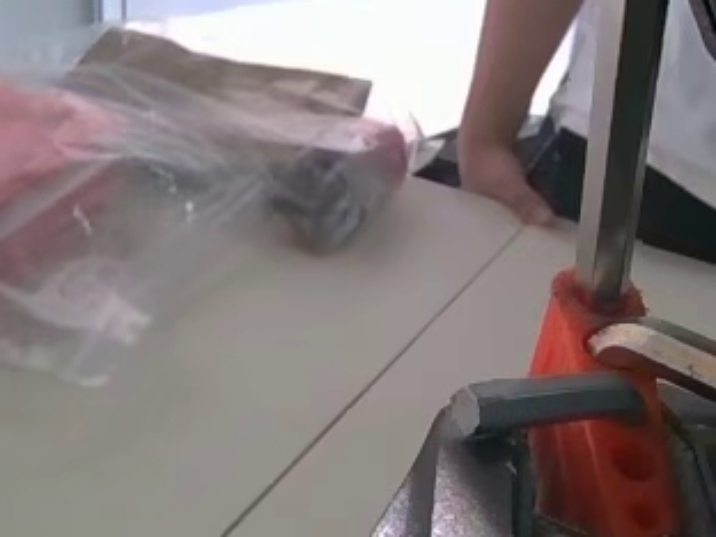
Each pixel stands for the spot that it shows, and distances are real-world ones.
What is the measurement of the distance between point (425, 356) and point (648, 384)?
0.378 m

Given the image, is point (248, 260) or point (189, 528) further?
point (248, 260)

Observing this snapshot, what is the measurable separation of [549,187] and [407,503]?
2.119 feet

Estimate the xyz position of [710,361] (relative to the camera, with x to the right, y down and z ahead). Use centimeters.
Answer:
(3.3, 0.9, 8.2)

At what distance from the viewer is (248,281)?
0.515 m

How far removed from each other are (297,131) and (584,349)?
0.491m

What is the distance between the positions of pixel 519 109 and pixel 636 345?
68.2 cm

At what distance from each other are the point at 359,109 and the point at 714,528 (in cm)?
61.1

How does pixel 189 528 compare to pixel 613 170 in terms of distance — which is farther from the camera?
pixel 189 528

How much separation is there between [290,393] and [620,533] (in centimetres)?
34.9

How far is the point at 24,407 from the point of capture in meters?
0.392

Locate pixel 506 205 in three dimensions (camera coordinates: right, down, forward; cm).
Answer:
(11.4, -4.8, 69.0)

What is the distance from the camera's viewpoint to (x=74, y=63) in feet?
2.024

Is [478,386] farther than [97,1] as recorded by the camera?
No

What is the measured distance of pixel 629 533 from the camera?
3.02 inches

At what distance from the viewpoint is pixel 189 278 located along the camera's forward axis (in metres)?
0.500

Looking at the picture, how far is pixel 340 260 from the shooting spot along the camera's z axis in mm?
557

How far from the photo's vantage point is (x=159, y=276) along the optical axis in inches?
18.35

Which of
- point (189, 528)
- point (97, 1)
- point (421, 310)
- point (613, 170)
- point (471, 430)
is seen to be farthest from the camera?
point (97, 1)

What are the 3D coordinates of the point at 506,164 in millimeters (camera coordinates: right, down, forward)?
(118, -82, 717)

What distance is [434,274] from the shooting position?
1.824ft

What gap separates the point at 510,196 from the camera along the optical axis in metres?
0.686

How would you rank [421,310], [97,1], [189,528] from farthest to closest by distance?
[97,1]
[421,310]
[189,528]
